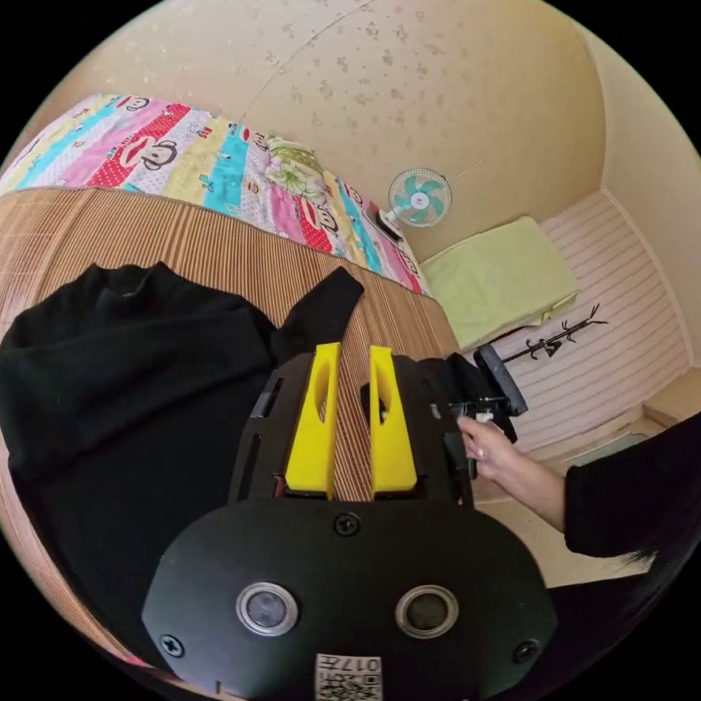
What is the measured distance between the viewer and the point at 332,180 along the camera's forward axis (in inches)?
40.14

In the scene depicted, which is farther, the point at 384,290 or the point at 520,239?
the point at 520,239

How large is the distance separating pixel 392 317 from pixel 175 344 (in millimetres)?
648

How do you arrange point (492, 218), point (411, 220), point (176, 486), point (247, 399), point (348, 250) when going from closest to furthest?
point (176, 486) → point (247, 399) → point (348, 250) → point (411, 220) → point (492, 218)

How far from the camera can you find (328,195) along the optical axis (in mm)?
909

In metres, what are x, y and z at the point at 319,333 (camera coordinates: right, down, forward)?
(-0.067, -0.036, 0.480)

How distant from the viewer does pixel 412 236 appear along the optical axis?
168.6 centimetres

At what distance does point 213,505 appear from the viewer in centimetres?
20.8

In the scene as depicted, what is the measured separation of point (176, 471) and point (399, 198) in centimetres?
142.8

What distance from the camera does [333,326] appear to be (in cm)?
52.4

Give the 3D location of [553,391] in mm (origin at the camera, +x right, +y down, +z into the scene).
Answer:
(1894, 383, 1525)

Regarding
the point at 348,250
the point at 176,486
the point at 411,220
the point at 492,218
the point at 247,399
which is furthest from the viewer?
the point at 492,218

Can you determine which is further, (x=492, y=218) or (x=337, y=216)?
(x=492, y=218)

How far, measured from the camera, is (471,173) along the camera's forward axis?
1137mm

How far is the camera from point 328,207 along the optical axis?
0.852m

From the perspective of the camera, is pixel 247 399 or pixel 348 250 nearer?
pixel 247 399

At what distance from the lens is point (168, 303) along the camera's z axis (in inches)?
10.37

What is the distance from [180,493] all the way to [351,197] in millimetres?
1405

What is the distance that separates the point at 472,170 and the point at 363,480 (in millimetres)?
1888

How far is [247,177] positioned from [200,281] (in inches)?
19.87

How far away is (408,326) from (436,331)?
25.5 cm

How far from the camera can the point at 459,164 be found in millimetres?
1072

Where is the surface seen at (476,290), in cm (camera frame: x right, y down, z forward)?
(112.9, -53.8, 176.3)
